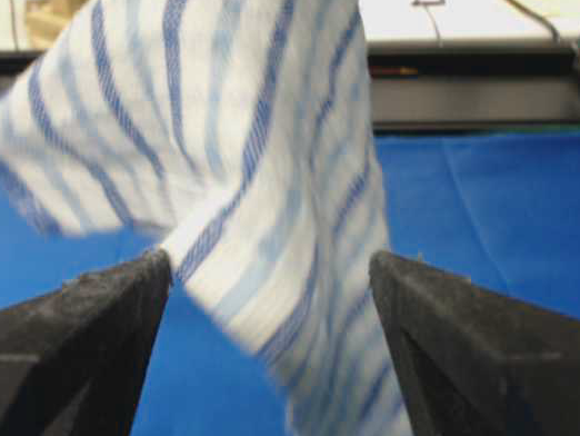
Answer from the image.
Operator: I'm trying to tell which is farther from the camera, the spot at pixel x=561, y=28 or the spot at pixel x=225, y=367.
Robot: the spot at pixel x=561, y=28
Operator: how far away is the spot at pixel x=178, y=37 from the camera in this shot
I need it in cm.
Robot: 17.0 centimetres
Operator: Where along the depth axis is the spot at pixel x=423, y=106, counting from the camera, in cm?
Robot: 75.2 centimetres
Operator: Could you estimate how far the spot at pixel x=203, y=319 is from the camera, in cm?
Robot: 49.9 centimetres
Operator: Please compute the straight-line distance between the spot at pixel x=202, y=418 and the spot at pixel x=423, y=106. I need it in cm.
Robot: 44.0 centimetres
Operator: camera to the spot at pixel x=202, y=418 distance pls
I need it in cm.
Robot: 43.3 centimetres
